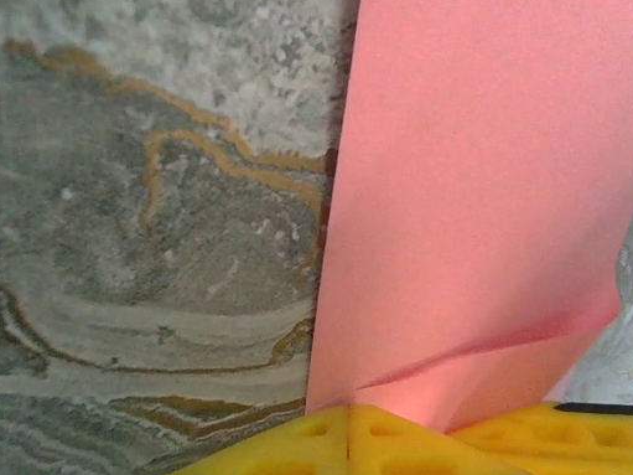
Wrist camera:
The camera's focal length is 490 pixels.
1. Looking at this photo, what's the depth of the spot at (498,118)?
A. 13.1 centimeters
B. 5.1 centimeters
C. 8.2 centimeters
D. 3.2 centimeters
C.
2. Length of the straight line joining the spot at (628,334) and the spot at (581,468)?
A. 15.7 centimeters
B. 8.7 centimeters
B.
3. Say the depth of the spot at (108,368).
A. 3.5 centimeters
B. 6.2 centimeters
B.
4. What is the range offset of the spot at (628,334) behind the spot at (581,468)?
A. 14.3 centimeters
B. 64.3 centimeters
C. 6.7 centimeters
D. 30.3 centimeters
C.
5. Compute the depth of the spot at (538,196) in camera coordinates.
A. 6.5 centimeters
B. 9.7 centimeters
B.
